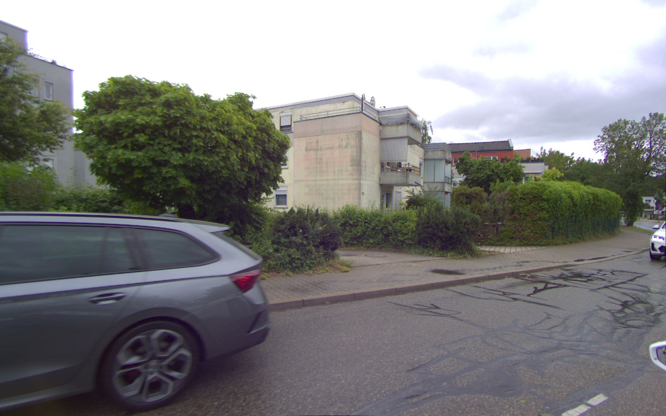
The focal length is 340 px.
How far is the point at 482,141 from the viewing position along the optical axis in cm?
4994

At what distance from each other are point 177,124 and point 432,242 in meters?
9.01

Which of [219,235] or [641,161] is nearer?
[219,235]

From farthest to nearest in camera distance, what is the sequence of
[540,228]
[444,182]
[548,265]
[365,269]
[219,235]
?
[444,182], [540,228], [548,265], [365,269], [219,235]

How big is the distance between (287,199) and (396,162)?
854cm

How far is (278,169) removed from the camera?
9.15 m

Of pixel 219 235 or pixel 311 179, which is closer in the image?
pixel 219 235

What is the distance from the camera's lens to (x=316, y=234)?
847cm

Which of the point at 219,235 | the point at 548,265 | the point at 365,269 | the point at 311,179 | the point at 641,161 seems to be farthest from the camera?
the point at 641,161

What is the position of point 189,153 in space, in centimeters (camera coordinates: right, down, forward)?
(-286, -107, 669)

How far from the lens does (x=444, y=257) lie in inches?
427

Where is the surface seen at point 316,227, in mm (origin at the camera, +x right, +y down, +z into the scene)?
(-459, 402, 8329)

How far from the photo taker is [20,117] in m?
9.90

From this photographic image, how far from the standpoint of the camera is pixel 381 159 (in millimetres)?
21528

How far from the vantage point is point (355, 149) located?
1936cm

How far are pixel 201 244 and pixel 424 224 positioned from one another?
10.2m

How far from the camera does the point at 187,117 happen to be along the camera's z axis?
6.75 metres

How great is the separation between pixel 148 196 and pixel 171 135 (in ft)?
5.31

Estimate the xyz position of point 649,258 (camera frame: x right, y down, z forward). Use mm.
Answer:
(11285, 1659, 12274)

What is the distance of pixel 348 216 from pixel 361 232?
2.89 feet

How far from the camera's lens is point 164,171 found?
6469 millimetres

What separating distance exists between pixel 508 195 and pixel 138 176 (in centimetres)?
1534

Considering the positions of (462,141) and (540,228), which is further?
(462,141)
